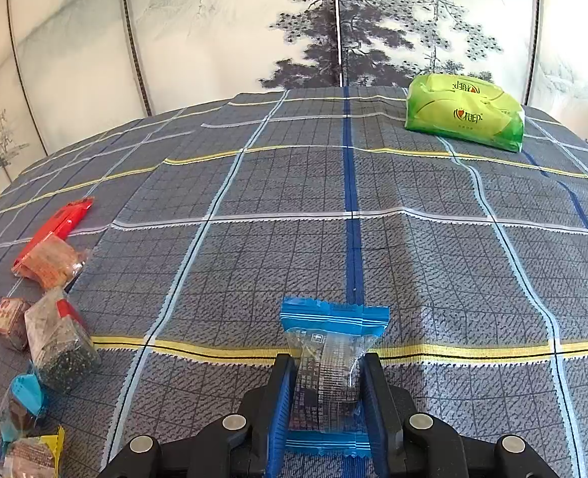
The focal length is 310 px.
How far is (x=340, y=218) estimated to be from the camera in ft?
0.68

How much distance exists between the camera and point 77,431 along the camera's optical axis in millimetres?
107

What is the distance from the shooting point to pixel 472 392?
10.2cm

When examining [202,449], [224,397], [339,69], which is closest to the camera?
[202,449]

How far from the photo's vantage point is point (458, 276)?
15.3 centimetres

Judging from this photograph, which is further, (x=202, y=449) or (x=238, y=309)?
(x=238, y=309)

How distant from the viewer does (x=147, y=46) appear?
604 millimetres

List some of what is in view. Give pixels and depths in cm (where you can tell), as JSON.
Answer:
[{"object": "green pack", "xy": [465, 110], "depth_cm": 27.4}, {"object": "blue-ended clear packet", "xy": [331, 344]}, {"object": "checked tabletop", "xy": [475, 269], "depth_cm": 15.5}]

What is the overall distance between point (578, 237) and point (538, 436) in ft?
0.56

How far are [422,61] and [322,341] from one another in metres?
0.70

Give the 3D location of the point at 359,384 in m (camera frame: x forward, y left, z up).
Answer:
(0.100, -0.023, -0.051)

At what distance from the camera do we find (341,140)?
1.013 ft

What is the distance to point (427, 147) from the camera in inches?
11.03

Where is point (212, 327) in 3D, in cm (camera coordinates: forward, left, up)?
(15.0, 4.2, -4.4)

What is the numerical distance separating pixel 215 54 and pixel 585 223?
742mm

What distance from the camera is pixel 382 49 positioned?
0.57 metres

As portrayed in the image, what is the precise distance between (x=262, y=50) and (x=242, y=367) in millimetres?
680

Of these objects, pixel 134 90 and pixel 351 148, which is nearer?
pixel 351 148
